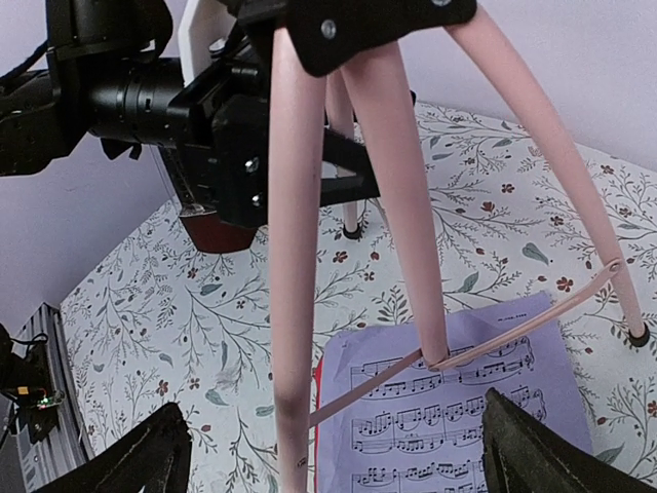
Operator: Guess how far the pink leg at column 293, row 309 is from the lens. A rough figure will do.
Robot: around 10 cm
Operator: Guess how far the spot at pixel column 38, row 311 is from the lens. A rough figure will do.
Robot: around 53 cm
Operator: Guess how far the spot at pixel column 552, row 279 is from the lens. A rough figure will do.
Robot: around 28 cm
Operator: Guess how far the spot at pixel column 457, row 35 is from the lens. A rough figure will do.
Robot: around 9 cm
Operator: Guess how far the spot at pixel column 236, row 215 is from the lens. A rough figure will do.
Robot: around 16 cm
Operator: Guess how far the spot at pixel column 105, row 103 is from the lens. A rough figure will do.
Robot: around 17 cm
